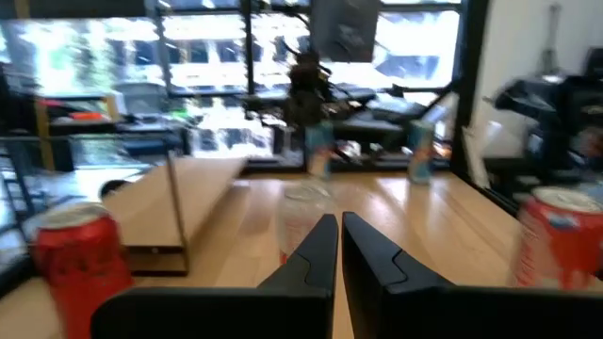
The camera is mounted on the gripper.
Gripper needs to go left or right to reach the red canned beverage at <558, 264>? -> Right
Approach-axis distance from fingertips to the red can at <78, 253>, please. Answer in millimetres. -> 124mm
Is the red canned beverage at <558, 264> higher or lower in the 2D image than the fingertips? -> Lower
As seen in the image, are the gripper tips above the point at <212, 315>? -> Yes
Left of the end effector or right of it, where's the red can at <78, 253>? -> Left
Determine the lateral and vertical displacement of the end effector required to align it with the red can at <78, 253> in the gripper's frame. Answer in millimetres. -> Left: 205mm / down: 99mm
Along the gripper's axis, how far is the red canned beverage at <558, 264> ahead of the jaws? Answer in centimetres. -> 13.9cm
